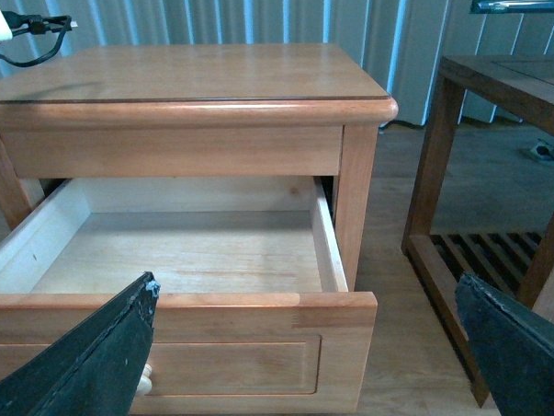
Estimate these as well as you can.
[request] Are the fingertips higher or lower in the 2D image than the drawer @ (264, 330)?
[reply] Higher.
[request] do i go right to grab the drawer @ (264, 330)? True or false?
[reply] False.
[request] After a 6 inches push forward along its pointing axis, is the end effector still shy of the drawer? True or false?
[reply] False.
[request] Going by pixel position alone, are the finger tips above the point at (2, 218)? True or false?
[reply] False.
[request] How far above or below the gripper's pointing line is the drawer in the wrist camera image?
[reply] 6.0 inches down.
